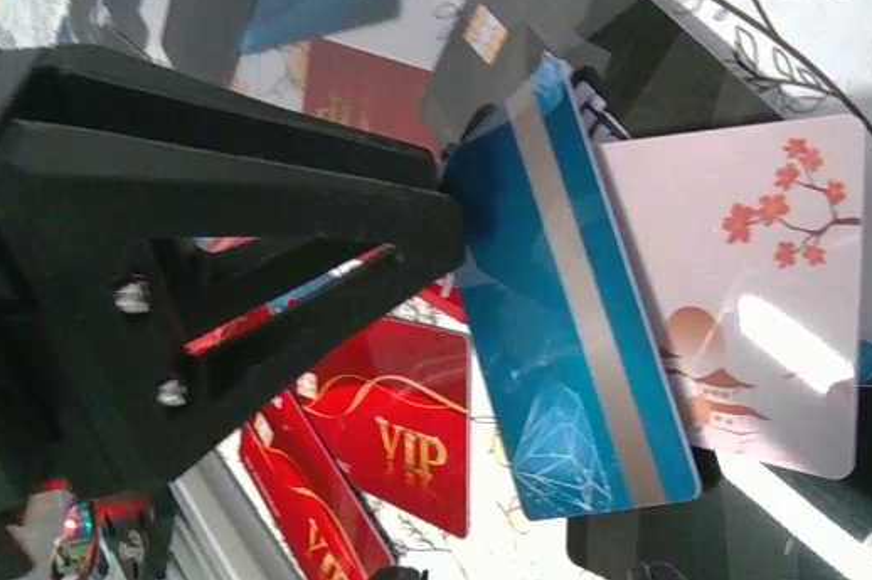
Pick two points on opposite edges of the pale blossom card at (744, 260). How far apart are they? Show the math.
Real span ≈ 5.6 cm
Opposite edges: (730, 129), (766, 461)
Span in the image = √((766 - 730)² + (461 - 129)²) = 334 px
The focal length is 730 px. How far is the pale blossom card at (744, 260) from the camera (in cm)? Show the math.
Depth = focal length × real span / span in the image = 730 × 5.6 / 334 = 12.2 cm
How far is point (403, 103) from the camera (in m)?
0.180
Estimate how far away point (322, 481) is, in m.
0.229
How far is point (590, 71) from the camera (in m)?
0.138
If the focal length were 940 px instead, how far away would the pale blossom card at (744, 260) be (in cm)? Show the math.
Depth = focal length × real span / span in the image = 940 × 5.6 / 334 = 15.8 cm
